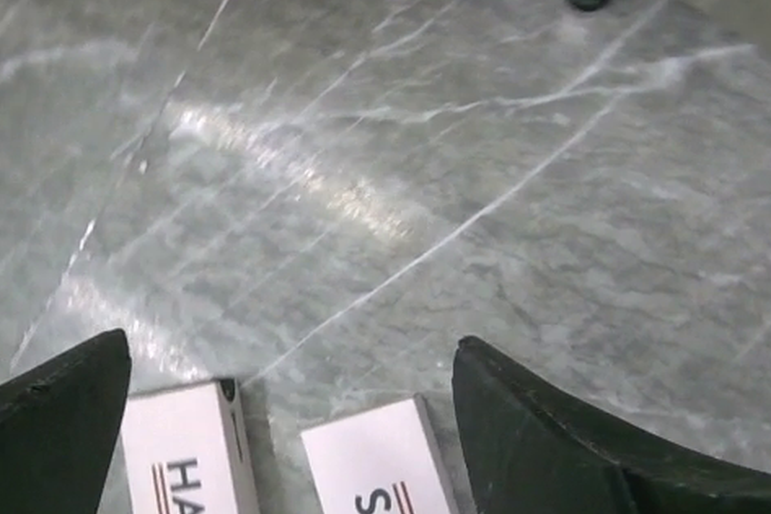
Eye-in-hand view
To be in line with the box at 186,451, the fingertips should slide 5.5 cm to the left.
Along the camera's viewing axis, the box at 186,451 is 31.5 cm out.
